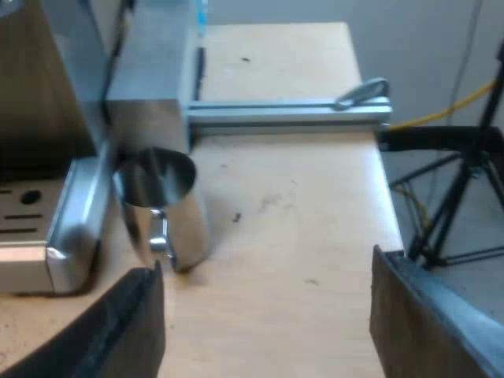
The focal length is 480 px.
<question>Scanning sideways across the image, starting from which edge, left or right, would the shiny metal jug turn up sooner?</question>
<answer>Left</answer>
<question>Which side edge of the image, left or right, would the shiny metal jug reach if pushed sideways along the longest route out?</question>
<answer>Right</answer>
